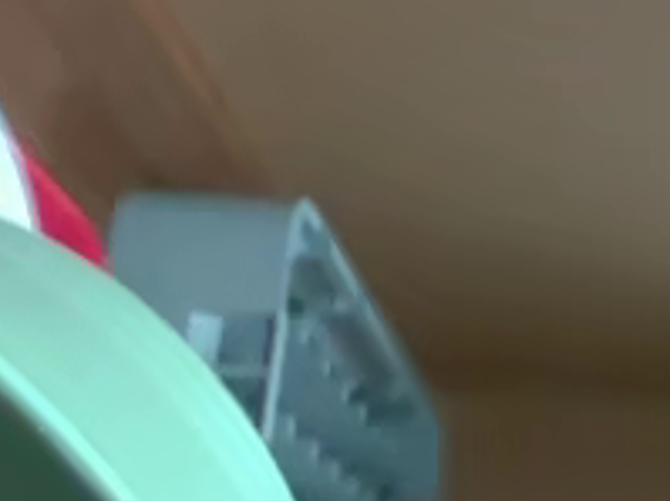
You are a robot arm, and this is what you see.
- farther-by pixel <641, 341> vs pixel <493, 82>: 30 cm
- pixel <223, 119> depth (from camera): 72 cm
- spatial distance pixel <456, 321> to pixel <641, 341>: 16 cm
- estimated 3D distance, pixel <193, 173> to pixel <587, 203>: 28 cm
